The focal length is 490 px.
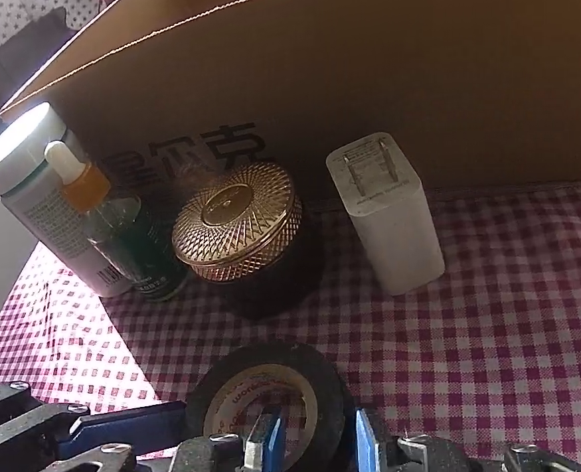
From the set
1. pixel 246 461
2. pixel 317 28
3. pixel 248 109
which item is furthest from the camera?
pixel 248 109

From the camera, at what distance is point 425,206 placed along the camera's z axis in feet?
0.544

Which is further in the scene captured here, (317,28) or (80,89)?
(80,89)

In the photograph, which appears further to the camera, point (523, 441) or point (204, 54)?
point (204, 54)

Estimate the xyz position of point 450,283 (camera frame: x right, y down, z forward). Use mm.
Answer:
(61, 17, 182)

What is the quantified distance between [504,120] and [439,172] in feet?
0.129

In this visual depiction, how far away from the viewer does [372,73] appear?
0.590 feet

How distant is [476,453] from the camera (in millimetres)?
134

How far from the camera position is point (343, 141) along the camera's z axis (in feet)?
0.683

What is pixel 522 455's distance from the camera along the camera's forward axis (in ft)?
0.260

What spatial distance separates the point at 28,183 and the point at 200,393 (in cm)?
13.1

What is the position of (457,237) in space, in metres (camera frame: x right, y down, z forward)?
(0.068, 0.000, 0.196)

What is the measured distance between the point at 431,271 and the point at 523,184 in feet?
0.206

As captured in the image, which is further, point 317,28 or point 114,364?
point 114,364

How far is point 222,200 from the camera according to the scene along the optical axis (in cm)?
20.4

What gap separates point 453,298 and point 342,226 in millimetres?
66

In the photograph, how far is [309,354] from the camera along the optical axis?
152 mm

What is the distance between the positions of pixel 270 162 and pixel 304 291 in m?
0.056

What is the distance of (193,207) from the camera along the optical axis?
0.691 feet

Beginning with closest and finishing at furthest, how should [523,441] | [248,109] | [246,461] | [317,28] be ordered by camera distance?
[246,461] < [523,441] < [317,28] < [248,109]

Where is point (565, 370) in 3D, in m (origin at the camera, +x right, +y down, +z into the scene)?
(0.090, 0.042, 0.141)

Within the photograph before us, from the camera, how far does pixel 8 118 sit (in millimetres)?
249

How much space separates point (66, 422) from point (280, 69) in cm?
15.4
